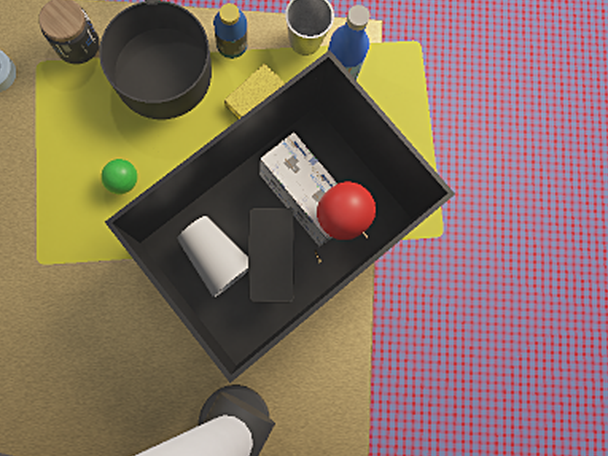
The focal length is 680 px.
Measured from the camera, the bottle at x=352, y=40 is 38 inches away.
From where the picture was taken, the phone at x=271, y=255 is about 40 inches away.
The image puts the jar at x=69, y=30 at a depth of 40 inches.
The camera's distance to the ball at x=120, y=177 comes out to 41 inches.
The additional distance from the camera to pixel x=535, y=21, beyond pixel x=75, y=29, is 47 inches.
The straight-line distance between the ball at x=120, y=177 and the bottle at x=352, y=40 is 16 inches.
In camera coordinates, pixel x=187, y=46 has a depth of 45 inches.
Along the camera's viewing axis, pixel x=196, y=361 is 42 inches out.
